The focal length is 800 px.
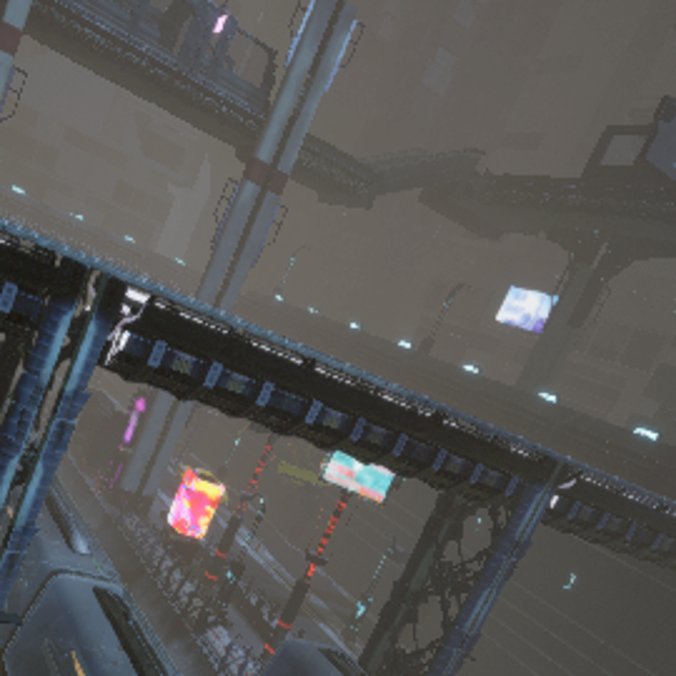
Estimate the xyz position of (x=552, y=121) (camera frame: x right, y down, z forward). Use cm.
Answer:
(1559, -1570, 7114)

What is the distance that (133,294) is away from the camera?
18657 mm

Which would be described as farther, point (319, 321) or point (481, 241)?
point (481, 241)

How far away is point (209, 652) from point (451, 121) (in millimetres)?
62458

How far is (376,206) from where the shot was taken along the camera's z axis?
272ft

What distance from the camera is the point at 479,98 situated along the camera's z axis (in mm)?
82185

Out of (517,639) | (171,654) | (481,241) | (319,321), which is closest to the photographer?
(171,654)

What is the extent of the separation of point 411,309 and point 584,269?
36.0 metres

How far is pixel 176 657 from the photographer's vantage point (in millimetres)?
28785

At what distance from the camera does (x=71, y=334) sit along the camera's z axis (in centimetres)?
1654

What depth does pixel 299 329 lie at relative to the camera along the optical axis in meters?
60.6

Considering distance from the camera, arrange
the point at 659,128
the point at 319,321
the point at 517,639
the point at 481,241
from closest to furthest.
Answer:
the point at 517,639 → the point at 659,128 → the point at 319,321 → the point at 481,241

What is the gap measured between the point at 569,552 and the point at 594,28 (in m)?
48.3

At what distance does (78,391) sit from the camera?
15208 mm

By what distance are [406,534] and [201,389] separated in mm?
29457

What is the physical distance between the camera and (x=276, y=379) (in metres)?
17.8

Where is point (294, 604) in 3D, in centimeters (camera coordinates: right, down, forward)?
(-169, 1033, 2979)

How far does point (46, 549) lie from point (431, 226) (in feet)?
209

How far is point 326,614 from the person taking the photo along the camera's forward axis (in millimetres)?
39840

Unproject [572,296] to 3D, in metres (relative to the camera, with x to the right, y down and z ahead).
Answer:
(11.65, -1.55, 46.04)

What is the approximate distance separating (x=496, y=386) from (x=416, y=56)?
47444 mm

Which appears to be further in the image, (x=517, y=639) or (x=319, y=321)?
(x=319, y=321)

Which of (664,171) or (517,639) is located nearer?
(517,639)
